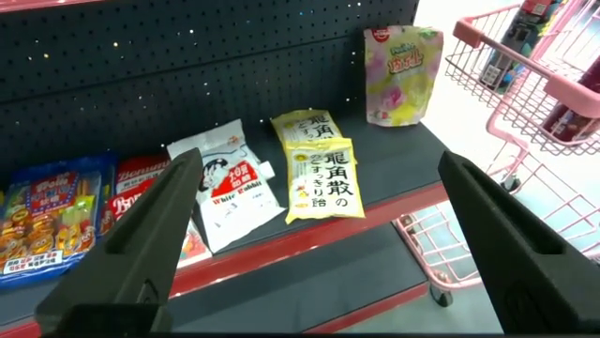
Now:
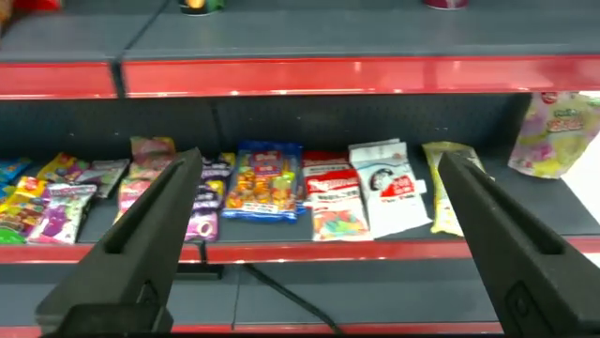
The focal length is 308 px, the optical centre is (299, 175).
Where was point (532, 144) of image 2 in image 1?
[380, 91]
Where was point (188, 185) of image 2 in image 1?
on the gripper
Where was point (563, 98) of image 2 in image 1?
[395, 33]
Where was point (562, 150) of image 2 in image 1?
[411, 91]
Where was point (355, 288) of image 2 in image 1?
[249, 307]
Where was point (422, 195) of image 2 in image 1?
[269, 181]
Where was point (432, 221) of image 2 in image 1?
[286, 209]
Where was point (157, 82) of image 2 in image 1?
out of view
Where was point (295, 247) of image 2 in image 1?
hidden
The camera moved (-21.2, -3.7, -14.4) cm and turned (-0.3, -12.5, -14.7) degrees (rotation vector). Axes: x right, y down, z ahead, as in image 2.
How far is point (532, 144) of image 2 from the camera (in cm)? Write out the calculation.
In image 1: (380, 91)
Lens distortion: small
Without the rotation = (380, 91) rotated by (0.3, 12.5, 14.7) degrees = (479, 116)
Shift in x = 479 - 532 = -53 px
Pixels from centre = 479 - 299 = 180 px
Depth = (focal length · move right - pixels from centre · move ahead) / shift = (308 · (-21.2) - 180 · (-14.4)) / (-53) = (-6529.6 - (-2592)) / (-53) = -3937.6 / (-53) = 74.3 cm
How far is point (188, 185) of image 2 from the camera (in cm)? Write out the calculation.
In image 1: it moves with the camera, so can't triangulate
Depth by eye ≈ 10.7 cm
